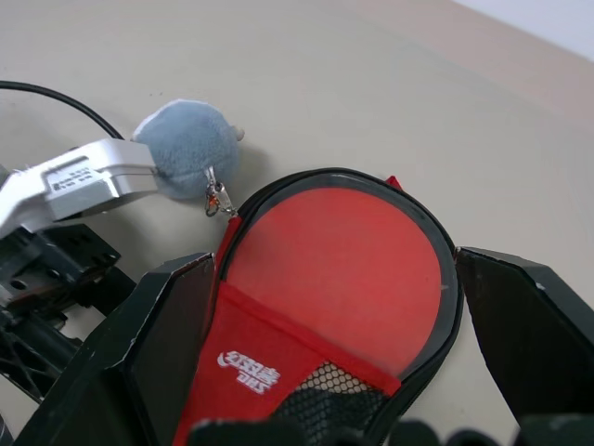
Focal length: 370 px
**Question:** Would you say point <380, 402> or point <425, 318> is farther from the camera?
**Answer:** point <425, 318>

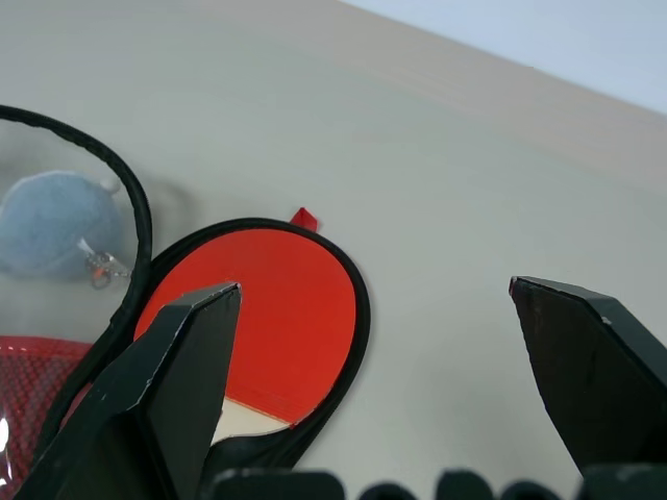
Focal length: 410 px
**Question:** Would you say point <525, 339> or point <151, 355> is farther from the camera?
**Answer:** point <525, 339>

